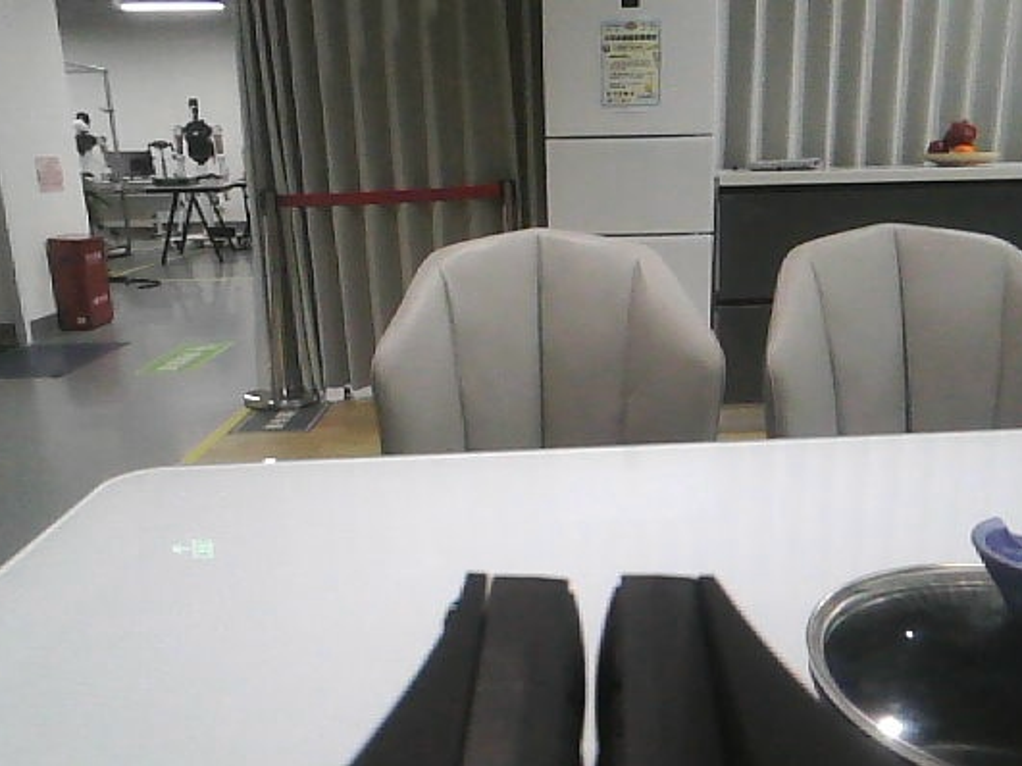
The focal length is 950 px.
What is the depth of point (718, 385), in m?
1.212
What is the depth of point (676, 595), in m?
0.113
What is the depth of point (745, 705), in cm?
8.8
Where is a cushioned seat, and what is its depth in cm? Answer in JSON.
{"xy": [532, 337], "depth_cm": 128.0}
